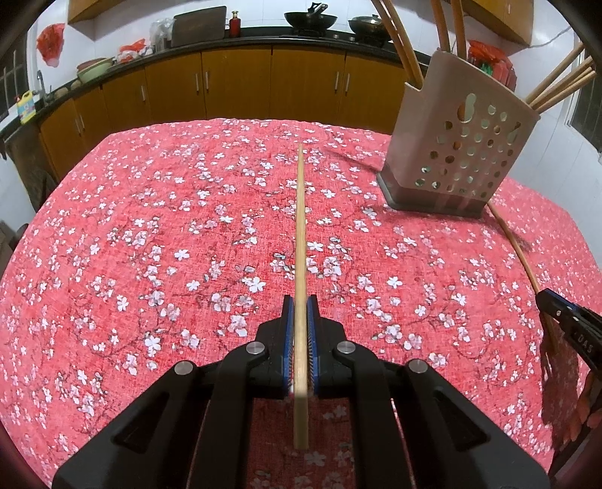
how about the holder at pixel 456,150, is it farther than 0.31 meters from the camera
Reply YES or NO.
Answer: NO
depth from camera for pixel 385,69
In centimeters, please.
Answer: Looks like 92.3 centimeters.
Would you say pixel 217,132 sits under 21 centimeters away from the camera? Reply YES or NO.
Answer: NO
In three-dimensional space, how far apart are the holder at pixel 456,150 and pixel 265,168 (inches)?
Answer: I get 6.9 inches.
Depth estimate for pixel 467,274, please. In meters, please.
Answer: It's roughly 0.153 meters from the lens.
